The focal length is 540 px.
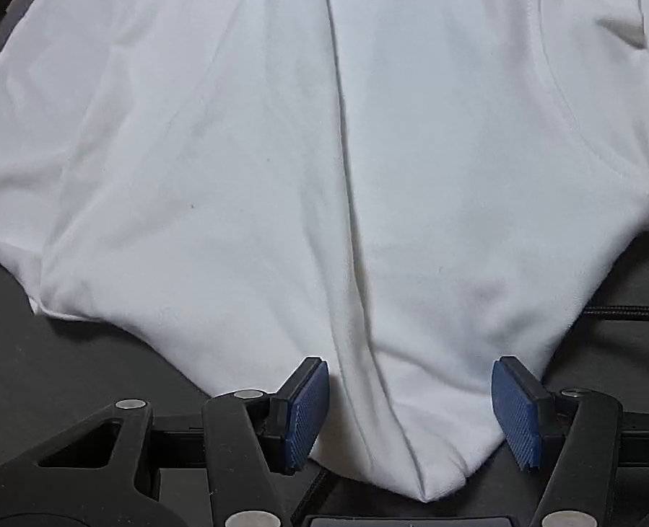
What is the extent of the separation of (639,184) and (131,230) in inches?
8.49

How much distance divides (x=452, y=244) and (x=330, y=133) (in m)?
0.071

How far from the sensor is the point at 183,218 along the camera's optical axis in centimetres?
23.4

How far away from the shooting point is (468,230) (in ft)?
0.577

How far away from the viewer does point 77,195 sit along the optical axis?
10.95 inches

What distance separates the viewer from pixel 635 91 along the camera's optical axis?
165 mm

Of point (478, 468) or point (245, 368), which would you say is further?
point (245, 368)

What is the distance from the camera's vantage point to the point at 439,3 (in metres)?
0.214

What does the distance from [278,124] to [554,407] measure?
16.8 cm

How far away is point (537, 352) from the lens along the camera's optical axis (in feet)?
0.506

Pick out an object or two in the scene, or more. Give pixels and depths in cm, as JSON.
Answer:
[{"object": "white cotton T-shirt", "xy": [297, 86], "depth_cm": 23.0}]

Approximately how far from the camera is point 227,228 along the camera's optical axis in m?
0.220

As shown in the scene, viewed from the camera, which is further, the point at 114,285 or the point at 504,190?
the point at 114,285

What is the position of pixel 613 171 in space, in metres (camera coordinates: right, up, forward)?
(0.094, 0.030, 0.157)

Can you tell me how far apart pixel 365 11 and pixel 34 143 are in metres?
0.253

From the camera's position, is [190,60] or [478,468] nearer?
[478,468]

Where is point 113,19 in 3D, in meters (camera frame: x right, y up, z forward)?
(-0.160, 0.172, 0.343)

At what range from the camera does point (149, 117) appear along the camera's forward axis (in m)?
0.273
